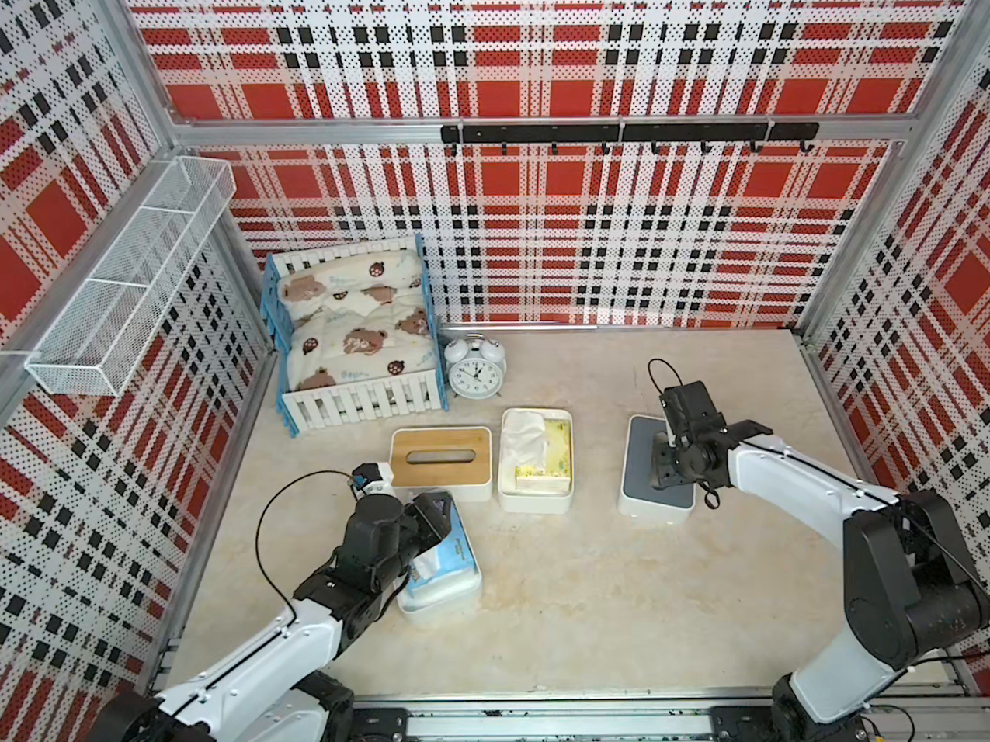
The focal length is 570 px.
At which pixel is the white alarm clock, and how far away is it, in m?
(477, 365), 1.061 m
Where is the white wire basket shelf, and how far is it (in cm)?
(101, 336), 70.9 cm
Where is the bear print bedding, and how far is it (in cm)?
(352, 320), 113.3 cm
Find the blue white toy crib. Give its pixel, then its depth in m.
(355, 336), 1.091 m
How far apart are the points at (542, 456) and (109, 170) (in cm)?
76.3
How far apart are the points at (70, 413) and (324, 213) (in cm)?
54.4
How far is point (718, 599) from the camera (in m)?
0.869
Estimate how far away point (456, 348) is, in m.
1.041
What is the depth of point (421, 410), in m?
1.090
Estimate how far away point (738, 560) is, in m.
0.913
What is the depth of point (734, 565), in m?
0.909
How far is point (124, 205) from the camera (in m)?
0.805
